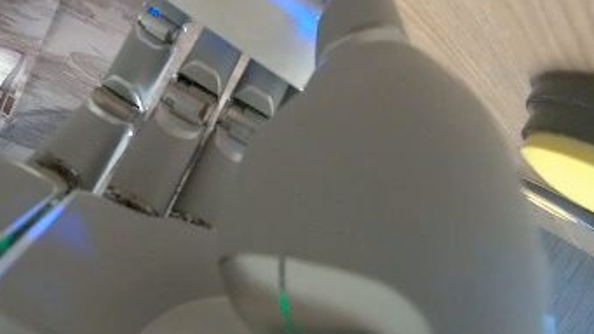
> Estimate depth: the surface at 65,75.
The depth is 43.8 centimetres.
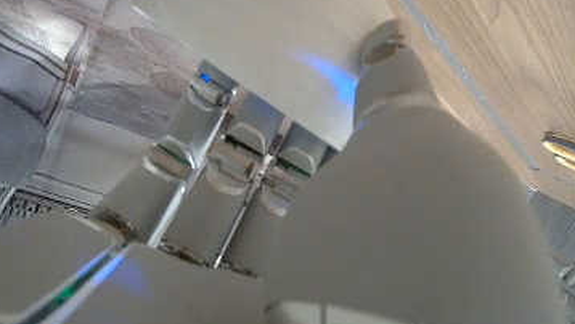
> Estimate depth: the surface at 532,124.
The depth is 44.0 centimetres.
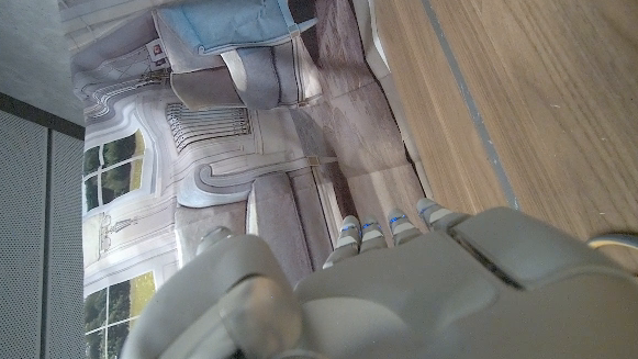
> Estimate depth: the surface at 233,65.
The depth is 69.3 centimetres.
